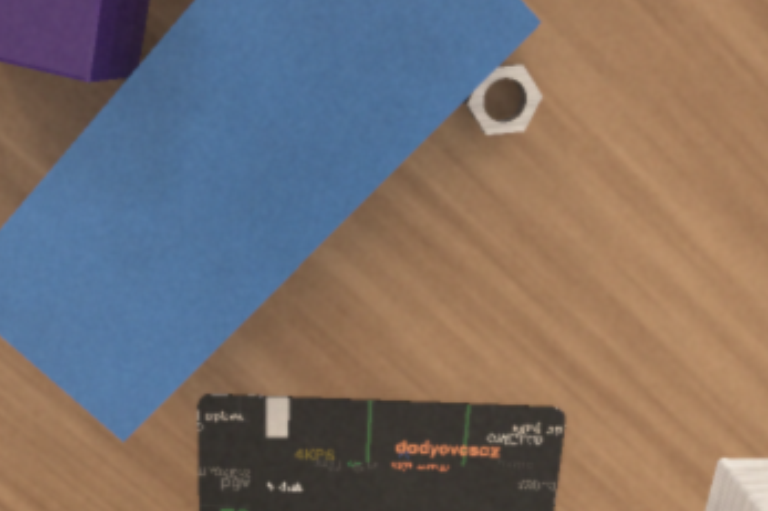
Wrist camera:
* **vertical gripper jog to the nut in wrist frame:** up by 29 mm
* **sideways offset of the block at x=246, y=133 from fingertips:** left by 8 mm
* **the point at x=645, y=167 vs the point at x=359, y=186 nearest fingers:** the point at x=359, y=186
